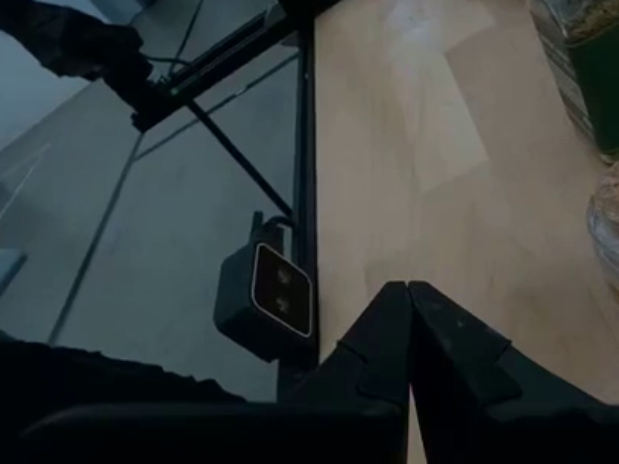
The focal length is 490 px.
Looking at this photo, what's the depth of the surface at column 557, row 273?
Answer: 20.4cm.
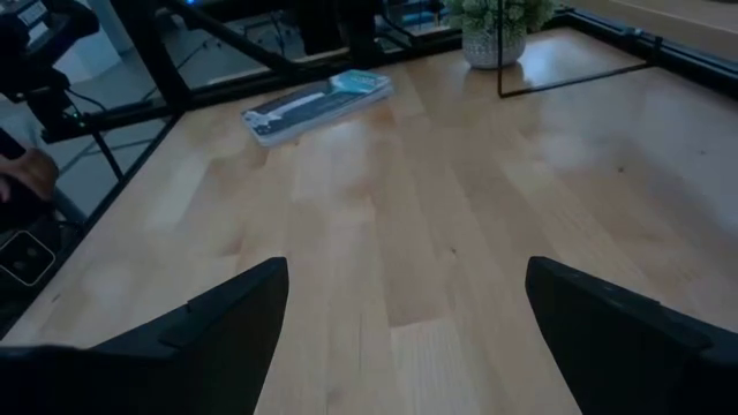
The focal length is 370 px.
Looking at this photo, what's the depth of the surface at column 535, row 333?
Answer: 23.1cm.
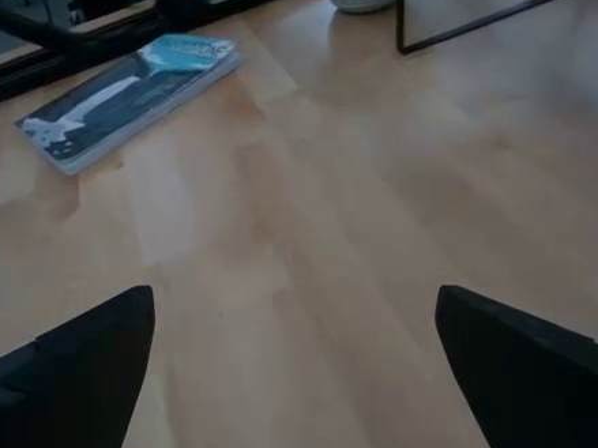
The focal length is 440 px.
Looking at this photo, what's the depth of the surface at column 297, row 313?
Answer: 24.6cm.
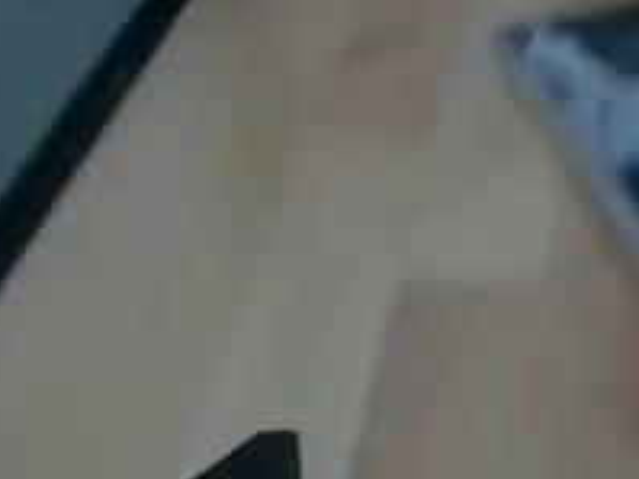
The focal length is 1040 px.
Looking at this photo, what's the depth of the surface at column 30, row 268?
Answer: 33.0cm.
